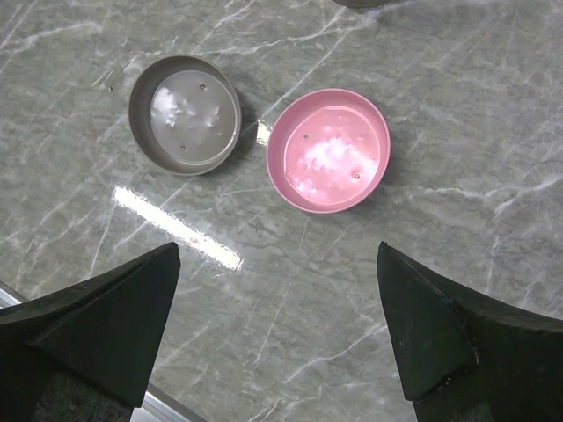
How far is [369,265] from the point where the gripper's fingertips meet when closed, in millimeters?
198

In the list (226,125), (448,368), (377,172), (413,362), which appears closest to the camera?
(448,368)

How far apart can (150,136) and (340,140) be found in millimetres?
191

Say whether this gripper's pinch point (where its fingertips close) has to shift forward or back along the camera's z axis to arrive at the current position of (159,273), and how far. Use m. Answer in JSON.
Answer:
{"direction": "back", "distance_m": 0.021}

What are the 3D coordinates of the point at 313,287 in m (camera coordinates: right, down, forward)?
(0.025, 0.076, 0.335)

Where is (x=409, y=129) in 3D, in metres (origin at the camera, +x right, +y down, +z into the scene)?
(0.114, -0.075, 0.323)

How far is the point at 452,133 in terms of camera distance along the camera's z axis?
31.7 cm

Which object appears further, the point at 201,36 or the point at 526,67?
the point at 201,36

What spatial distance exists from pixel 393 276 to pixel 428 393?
0.041 metres

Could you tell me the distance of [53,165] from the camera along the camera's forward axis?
1.272 ft

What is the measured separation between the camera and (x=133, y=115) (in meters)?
0.335

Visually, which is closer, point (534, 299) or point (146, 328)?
point (146, 328)

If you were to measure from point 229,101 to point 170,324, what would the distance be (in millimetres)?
236

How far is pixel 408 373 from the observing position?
0.109 metres

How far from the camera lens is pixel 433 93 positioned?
0.321 metres

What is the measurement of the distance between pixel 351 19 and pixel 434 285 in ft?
1.038

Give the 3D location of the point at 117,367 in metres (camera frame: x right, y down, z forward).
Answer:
(-0.049, 0.045, 0.097)

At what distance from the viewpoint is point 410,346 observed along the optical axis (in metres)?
0.107

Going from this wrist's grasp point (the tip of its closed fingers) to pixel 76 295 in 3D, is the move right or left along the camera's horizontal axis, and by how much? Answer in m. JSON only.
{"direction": "left", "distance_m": 0.049}

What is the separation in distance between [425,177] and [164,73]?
0.269 meters

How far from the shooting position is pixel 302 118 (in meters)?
0.331

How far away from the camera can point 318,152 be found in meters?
0.329

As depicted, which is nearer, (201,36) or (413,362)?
(413,362)

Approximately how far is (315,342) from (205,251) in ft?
0.466

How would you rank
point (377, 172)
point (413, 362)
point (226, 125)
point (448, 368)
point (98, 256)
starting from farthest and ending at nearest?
point (98, 256), point (226, 125), point (377, 172), point (413, 362), point (448, 368)

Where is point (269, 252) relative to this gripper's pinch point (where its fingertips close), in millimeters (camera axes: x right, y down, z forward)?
(-13, 25, 194)

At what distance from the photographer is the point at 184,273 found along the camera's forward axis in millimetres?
357
